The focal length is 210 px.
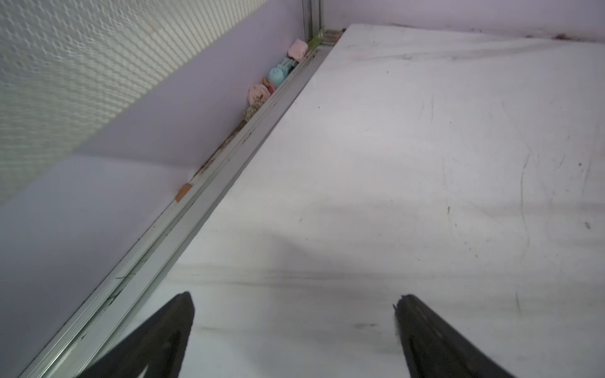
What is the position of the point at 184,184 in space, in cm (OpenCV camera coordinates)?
(-16.2, -0.3, 30.1)

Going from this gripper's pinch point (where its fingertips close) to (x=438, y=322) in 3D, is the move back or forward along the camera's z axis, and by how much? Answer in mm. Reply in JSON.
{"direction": "back", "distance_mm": 20}

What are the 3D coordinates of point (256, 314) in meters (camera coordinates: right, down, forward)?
(-0.033, 0.093, 0.164)

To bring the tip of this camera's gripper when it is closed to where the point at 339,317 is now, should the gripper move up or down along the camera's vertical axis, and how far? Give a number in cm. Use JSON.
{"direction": "down", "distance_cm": 4.0}

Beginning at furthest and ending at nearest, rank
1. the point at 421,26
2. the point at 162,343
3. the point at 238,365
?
the point at 421,26
the point at 238,365
the point at 162,343

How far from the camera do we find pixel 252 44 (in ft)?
1.08

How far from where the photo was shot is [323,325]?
15.4 cm

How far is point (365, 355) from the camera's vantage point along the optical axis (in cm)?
14.2

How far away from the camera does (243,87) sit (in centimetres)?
34.4

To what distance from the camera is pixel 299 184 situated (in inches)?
8.80

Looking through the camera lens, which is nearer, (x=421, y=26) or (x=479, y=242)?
(x=479, y=242)

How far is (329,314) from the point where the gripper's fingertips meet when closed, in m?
0.08

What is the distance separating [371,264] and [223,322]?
124 millimetres

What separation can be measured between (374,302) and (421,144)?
0.16 meters

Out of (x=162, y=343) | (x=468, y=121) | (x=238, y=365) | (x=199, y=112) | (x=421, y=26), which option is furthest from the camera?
(x=421, y=26)

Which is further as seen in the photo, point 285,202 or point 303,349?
point 285,202

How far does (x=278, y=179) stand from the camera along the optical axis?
231 millimetres

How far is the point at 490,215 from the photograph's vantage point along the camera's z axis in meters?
0.18

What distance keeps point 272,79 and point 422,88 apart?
23.3 cm

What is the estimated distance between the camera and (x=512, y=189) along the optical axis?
18.8 cm

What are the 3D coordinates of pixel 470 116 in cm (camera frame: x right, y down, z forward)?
(19.4, -7.4, 24.0)

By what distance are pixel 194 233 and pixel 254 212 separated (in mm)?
64

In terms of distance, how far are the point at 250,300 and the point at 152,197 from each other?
7.32 inches

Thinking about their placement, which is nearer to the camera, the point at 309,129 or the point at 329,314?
the point at 329,314

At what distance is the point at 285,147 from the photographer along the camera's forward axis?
0.26 m

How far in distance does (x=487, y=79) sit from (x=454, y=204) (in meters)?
0.19

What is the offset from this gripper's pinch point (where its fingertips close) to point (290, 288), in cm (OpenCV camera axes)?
(-0.7, 2.6, 7.5)
